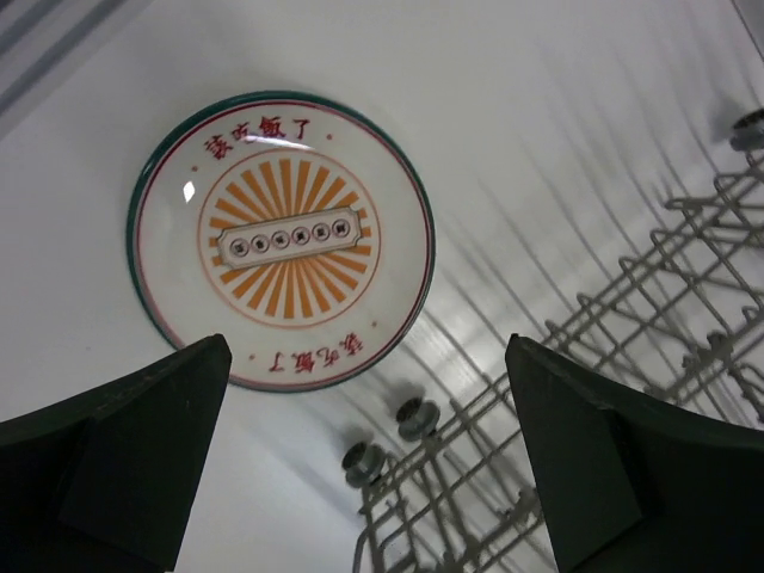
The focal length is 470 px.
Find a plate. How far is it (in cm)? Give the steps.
Pixel: (282, 229)
Edge pixels: (128, 241), (433, 241)
Span in the image = 433 - 128 = 305 px
True span ~ 19.5 cm
Distance = focal length * true span / span in the image = 470 * 19.5 / 305 = 30.0 cm
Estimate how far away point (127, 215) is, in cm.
28.8
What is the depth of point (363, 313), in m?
0.332
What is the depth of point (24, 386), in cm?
31.7
